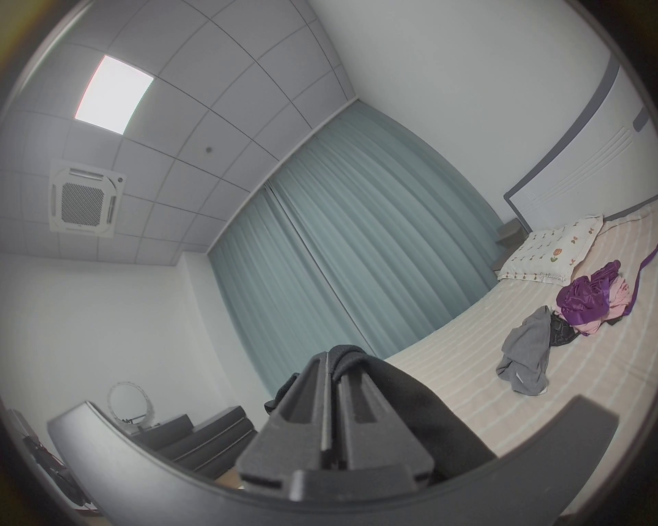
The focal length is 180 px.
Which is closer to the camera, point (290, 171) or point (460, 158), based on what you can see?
point (460, 158)

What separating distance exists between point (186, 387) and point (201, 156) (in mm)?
2687

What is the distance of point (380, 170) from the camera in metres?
1.643

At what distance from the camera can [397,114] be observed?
1.453 meters

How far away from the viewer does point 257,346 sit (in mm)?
2139

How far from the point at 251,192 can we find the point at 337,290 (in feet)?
5.915

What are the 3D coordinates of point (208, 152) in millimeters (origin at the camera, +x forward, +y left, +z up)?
(1462, 1258, 1168)

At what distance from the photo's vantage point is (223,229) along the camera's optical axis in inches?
99.63

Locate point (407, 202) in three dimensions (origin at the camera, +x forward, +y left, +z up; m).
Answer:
(1.526, -0.741, 0.565)

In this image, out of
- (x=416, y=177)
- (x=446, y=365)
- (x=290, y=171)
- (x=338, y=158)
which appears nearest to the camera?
(x=446, y=365)

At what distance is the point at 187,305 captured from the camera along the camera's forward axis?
2.159 meters

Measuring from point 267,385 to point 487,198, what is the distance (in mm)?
3301

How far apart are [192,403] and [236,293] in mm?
1587

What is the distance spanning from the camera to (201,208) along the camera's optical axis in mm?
1977

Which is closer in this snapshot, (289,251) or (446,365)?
(446,365)

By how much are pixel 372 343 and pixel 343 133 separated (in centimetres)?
235.0

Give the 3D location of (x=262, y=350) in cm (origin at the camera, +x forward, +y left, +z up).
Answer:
(210.4, 85.8, -113.7)

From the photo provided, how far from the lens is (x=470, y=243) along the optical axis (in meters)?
1.293

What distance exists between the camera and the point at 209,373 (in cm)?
188.6

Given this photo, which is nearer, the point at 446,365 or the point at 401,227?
the point at 446,365

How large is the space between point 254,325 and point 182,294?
4.388ft

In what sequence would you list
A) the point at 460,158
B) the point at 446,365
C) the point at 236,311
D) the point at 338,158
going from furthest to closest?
the point at 236,311
the point at 338,158
the point at 460,158
the point at 446,365

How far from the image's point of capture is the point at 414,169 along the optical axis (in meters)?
1.510
